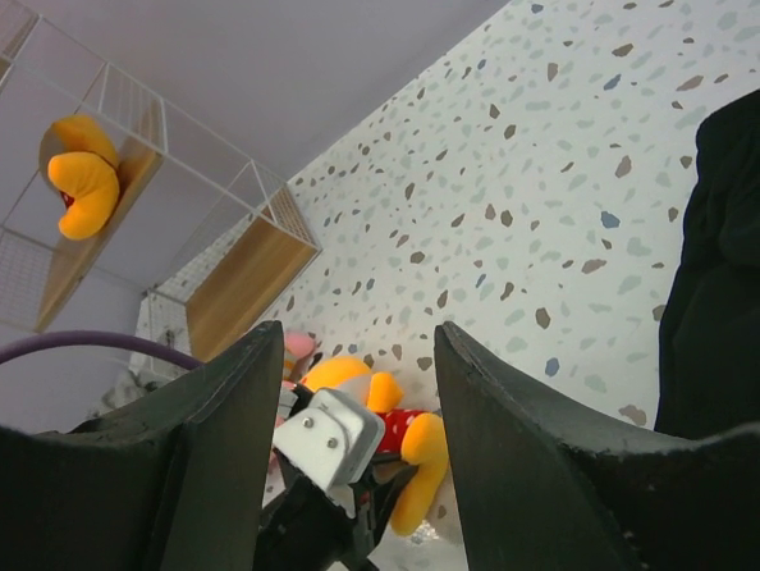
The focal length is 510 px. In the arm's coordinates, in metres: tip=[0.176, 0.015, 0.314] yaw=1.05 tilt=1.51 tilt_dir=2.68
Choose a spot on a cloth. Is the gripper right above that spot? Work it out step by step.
Cloth: pixel (710, 324)
Spot straight below the gripper: (663, 490)
Error right in the picture: about 0.069 m
Error up in the picture: about 0.074 m
Picture right, in the arm's axes = (cos(yaw), sin(yaw)) = (cos(1.05), sin(1.05)) = (0.498, 0.867)
Picture up, in the arm's axes = (-sin(yaw), cos(yaw)) = (-0.867, 0.498)
Move = error right * picture right + error up * picture up = 0.069 * (0.498, 0.867) + 0.074 * (-0.867, 0.498) = (-0.030, 0.097) m
New position = tip + move = (0.176, 0.015) + (-0.030, 0.097) = (0.146, 0.112) m
Length of the move = sqrt((-0.030)^2 + 0.097^2) = 0.102 m
Lined up (within 0.02 m)? 0.102 >= 0.02, so no
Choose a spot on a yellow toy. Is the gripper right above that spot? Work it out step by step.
Yellow toy: pixel (415, 433)
Spot straight below the gripper: (663, 490)
Error right in the picture: about -0.151 m
Error up in the picture: about 0.055 m
Picture right, in the arm's axes = (cos(yaw), sin(yaw)) = (cos(1.05), sin(1.05)) = (0.498, 0.867)
Picture up, in the arm's axes = (-sin(yaw), cos(yaw)) = (-0.867, 0.498)
Move = error right * picture right + error up * picture up = -0.151 * (0.498, 0.867) + 0.055 * (-0.867, 0.498) = (-0.123, -0.104) m
New position = tip + move = (0.176, 0.015) + (-0.123, -0.104) = (0.053, -0.089) m
Length of the move = sqrt((-0.123)^2 + (-0.104)^2) = 0.161 m
Lined up (within 0.02 m)? 0.161 >= 0.02, so no
